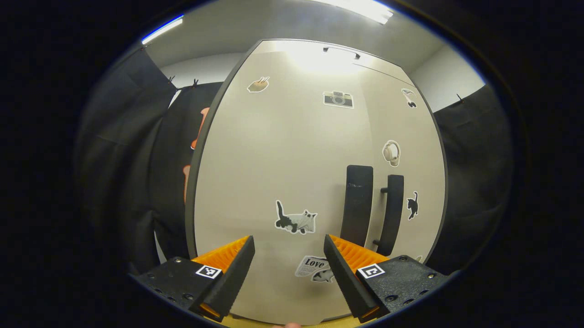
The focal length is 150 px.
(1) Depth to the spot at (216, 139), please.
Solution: Roughly 0.193m from the viewpoint.
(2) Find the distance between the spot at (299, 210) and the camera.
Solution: Depth: 0.177m.
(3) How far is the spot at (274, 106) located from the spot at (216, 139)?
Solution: I get 0.106m.
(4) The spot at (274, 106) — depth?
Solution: It's roughly 0.212m from the lens.
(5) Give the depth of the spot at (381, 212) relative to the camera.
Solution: Approximately 0.180m.
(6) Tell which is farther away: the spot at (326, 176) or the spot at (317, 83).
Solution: Looks like the spot at (317, 83).
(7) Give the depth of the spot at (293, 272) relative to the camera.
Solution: Its depth is about 0.154m.
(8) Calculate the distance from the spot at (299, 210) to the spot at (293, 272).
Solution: About 0.110m apart.
